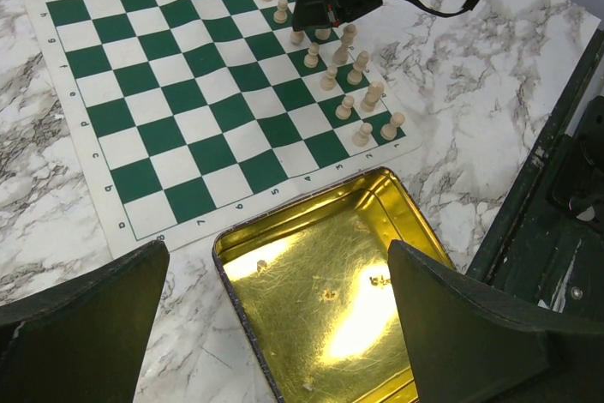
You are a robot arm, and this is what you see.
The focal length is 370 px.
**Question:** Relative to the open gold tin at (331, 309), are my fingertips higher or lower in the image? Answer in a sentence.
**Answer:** The fingertips are higher in the image.

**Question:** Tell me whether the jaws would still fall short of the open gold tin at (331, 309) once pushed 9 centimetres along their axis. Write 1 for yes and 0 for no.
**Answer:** 0

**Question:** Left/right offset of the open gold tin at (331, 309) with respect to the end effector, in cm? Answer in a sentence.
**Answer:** In the left-right direction, the open gold tin at (331, 309) is displaced from the claw by 3.9 centimetres to the right.

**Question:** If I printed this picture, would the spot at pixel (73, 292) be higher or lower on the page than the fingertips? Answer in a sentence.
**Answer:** In the picture, the spot at pixel (73, 292) appears lower than the fingertips.

